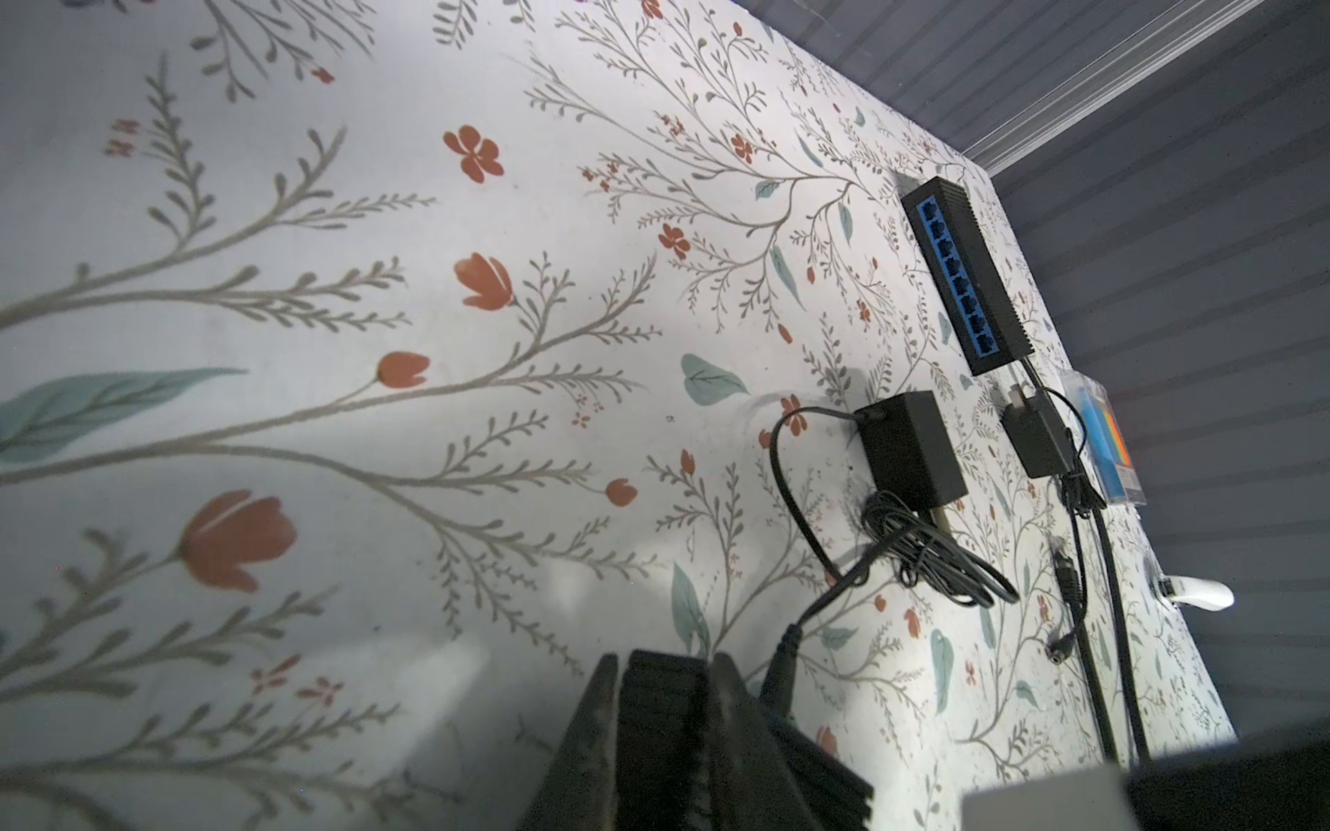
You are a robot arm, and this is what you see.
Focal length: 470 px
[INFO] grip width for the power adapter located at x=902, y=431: 4.0 centimeters
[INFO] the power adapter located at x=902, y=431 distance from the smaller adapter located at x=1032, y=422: 21.1 centimeters
